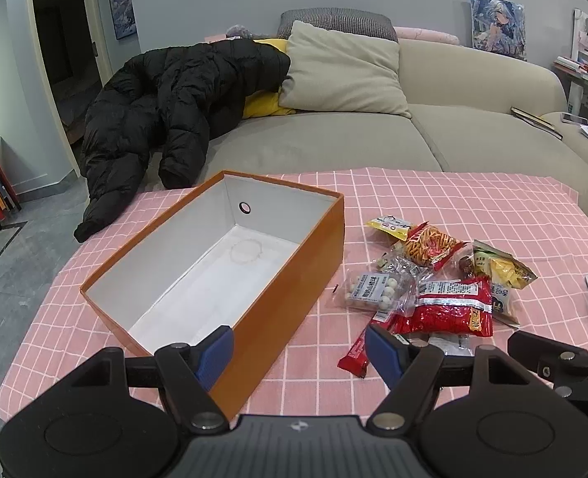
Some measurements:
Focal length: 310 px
What's the depth of the spot at pixel x=403, y=385 in this frame, in cm?
=> 7.2
The spot at pixel x=514, y=85 is how far from the spot at pixel x=268, y=229, in cm?
=> 138.9
Is it the spot at pixel x=188, y=38 or the spot at pixel x=208, y=246 that's closer to the camera?
=> spot at pixel x=208, y=246
Taking the spot at pixel x=500, y=330 as the reference, how far behind it is the spot at pixel x=313, y=167 in depth, in cm?
=> 38.8
does the spot at pixel x=268, y=229 sit closer to the lens than the spot at pixel x=514, y=85 does
=> yes
Calculate the distance from the spot at pixel x=313, y=167 to the spot at pixel x=208, y=246. Give it in cm.
=> 33.9
